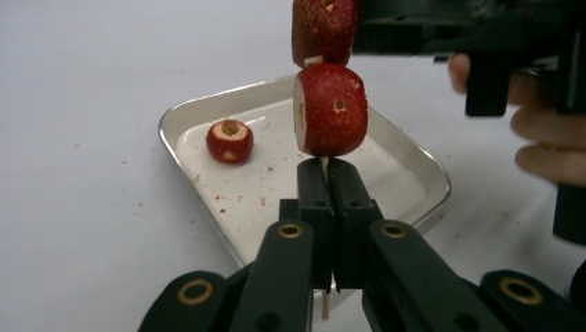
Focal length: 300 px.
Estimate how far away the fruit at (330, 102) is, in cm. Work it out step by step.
Physical size ≈ 2.7 cm
Endpoints: (330, 64), (330, 155)
Size in the image = 155 - 64 = 91 px
Depth = focal length · physical size / size in the image = 300 · 2.7 / 91 = 8.9 cm
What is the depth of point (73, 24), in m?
0.282
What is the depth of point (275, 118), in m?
0.232
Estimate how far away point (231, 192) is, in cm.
17.7
